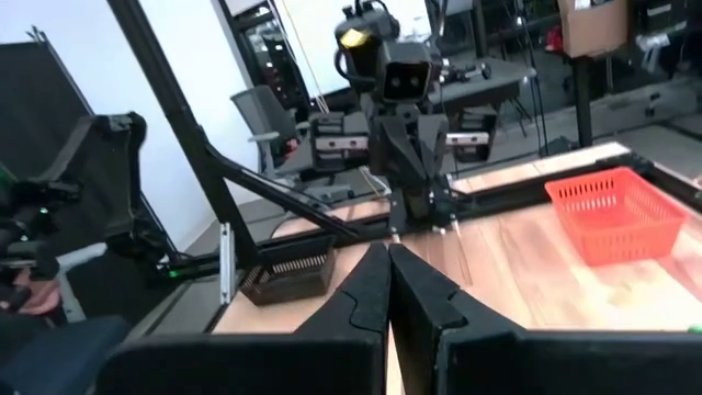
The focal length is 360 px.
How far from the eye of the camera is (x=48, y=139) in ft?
6.260

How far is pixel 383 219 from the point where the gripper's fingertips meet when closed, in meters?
0.599

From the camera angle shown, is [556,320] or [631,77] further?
[631,77]

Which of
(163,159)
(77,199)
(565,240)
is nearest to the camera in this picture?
(565,240)

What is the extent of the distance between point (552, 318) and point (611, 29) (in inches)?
80.95

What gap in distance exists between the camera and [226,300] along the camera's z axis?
64.3 cm

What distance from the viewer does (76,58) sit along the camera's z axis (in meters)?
2.176

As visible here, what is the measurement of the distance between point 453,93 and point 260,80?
3115 millimetres

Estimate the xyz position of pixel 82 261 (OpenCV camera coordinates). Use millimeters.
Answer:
(-1096, 257, 1400)

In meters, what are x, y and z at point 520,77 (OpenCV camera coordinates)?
(0.426, -0.314, 0.925)

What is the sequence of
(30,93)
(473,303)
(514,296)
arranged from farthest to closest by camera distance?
(30,93) → (514,296) → (473,303)

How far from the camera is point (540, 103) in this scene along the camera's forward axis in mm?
3356

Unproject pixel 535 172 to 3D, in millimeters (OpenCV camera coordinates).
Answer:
(356, -49, 707)

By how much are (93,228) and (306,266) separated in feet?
6.276

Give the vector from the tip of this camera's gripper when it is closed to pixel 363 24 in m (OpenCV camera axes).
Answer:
(-0.005, -0.192, 0.246)

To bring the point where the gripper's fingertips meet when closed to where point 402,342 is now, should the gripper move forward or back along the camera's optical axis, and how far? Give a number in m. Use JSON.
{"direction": "back", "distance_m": 0.024}

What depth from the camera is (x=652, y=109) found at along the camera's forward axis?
2778 mm

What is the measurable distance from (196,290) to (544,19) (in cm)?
357.4

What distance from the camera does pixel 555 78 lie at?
10.569 ft

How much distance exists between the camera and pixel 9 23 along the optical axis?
1869 millimetres

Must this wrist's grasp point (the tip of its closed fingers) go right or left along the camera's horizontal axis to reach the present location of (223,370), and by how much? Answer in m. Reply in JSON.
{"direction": "left", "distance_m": 0.024}

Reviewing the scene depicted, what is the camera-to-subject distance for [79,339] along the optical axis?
1.293 m

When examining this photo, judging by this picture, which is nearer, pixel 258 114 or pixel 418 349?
pixel 418 349

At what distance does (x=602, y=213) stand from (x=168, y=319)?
250.3 cm

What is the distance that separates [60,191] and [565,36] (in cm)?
234.0

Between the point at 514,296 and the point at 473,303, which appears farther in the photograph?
the point at 514,296

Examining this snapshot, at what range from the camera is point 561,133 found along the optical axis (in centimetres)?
288.4
